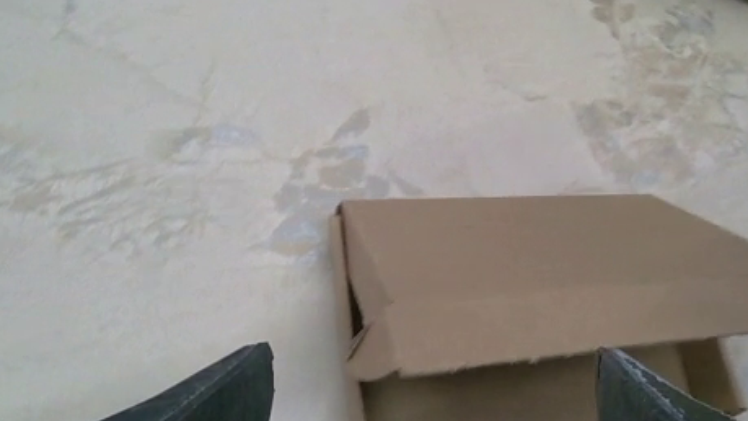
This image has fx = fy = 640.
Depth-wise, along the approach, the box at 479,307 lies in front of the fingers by 5.5 cm.
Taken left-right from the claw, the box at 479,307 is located 1.3 cm right.
